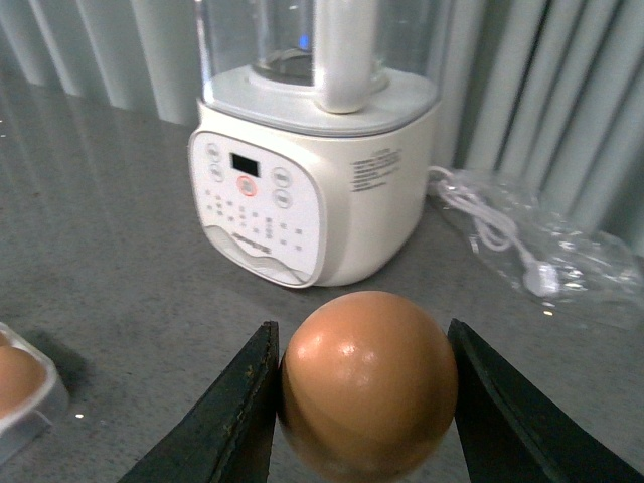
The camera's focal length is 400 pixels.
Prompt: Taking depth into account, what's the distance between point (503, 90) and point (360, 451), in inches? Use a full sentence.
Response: Point (360, 451) lies at a distance from point (503, 90) of about 18.3 in.

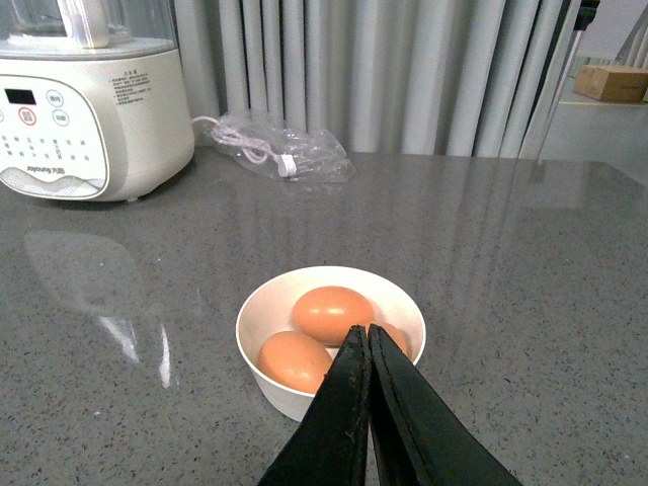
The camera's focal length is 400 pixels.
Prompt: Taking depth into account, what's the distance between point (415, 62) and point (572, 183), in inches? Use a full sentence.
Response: Point (572, 183) lies at a distance from point (415, 62) of about 11.9 in.

